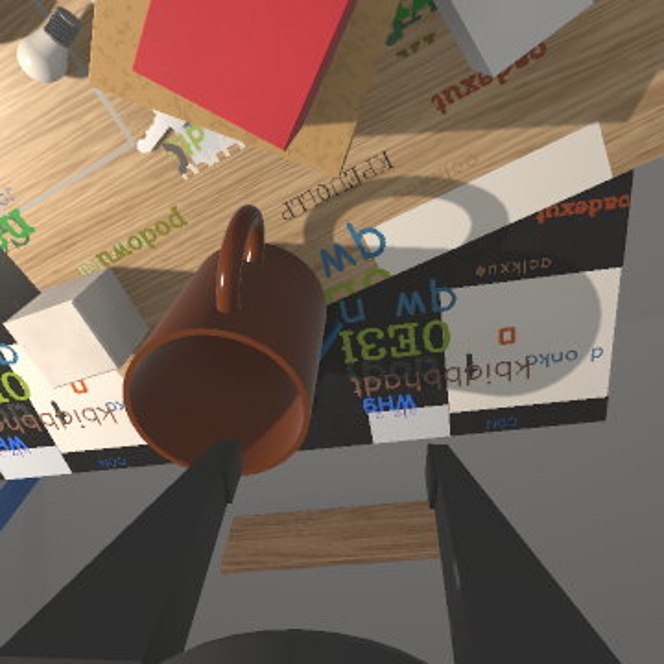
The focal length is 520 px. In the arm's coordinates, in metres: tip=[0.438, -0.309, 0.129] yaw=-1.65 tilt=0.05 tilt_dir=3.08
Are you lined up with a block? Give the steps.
Block: at (244, 58)
Going straight down, the gripper lands at: (349, 274)
Gap right in the picture ≈ -0.024 m
Gap up in the picture ≈ 0.120 m
Picture right, in the arm's axes = (cos(yaw), sin(yaw)) = (cos(-1.65), sin(-1.65)) = (-0.079, -0.997)
Picture up, in the arm's axes = (-sin(yaw), cos(yaw)) = (0.997, -0.079)
Move = gap right · picture right + gap up · picture up = -0.024 · (-0.079, -0.997) + 0.120 · (0.997, -0.079) = (0.122, 0.014) m
Goal = tip + move = (0.438, -0.309) + (0.122, 0.014) = (0.560, -0.295) m
Distance to move = √(0.122² + 0.014²) = 0.123 m
Lined up (within 0.02 m)? 0.123 ≥ 0.02, so no
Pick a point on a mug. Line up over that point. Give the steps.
Mug: at (227, 373)
Going straight down, the gripper lands at: (349, 274)
Gap right in the picture ≈ -0.074 m
Gap up in the picture ≈ -0.058 m
Picture right, in the arm's axes = (cos(yaw), sin(yaw)) = (cos(-1.65), sin(-1.65)) = (-0.079, -0.997)
Picture up, in the arm's axes = (-sin(yaw), cos(yaw)) = (0.997, -0.079)
Move = gap right · picture right + gap up · picture up = -0.074 · (-0.079, -0.997) + (-0.058) · (0.997, -0.079) = (-0.052, 0.078) m
Goal = tip + move = (0.438, -0.309) + (-0.052, 0.078) = (0.386, -0.231) m
Distance to move = √((-0.052)² + 0.078²) = 0.094 m
Already lined up (within 0.02 m)? 0.094 ≥ 0.02, so no
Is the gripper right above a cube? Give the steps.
Cube: at (80, 329)
Going straight down, the gripper lands at: (349, 274)
Gap right in the picture ≈ -0.143 m
Gap up in the picture ≈ -0.014 m
Picture right, in the arm's axes = (cos(yaw), sin(yaw)) = (cos(-1.65), sin(-1.65)) = (-0.079, -0.997)
Picture up, in the arm's axes = (-sin(yaw), cos(yaw)) = (0.997, -0.079)
Move = gap right · picture right + gap up · picture up = -0.143 · (-0.079, -0.997) + (-0.014) · (0.997, -0.079) = (-0.003, 0.144) m
Goal = tip + move = (0.438, -0.309) + (-0.003, 0.144) = (0.435, -0.165) m
Distance to move = √((-0.003)² + 0.144²) = 0.144 m
Lined up (within 0.02 m)? 0.144 ≥ 0.02, so no
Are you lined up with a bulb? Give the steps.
Bulb: at (48, 47)
Going straight down, the gripper lands at: (349, 274)
Gap right in the picture ≈ -0.138 m
Gap up in the picture ≈ 0.118 m
Picture right, in the arm's axes = (cos(yaw), sin(yaw)) = (cos(-1.65), sin(-1.65)) = (-0.079, -0.997)
Picture up, in the arm's axes = (-sin(yaw), cos(yaw)) = (0.997, -0.079)
Move = gap right · picture right + gap up · picture up = -0.138 · (-0.079, -0.997) + 0.118 · (0.997, -0.079) = (0.129, 0.128) m
Goal = tip + move = (0.438, -0.309) + (0.129, 0.128) = (0.567, -0.181) m
Distance to move = √(0.129² + 0.128²) = 0.182 m
Lined up (within 0.02 m)? 0.182 ≥ 0.02, so no
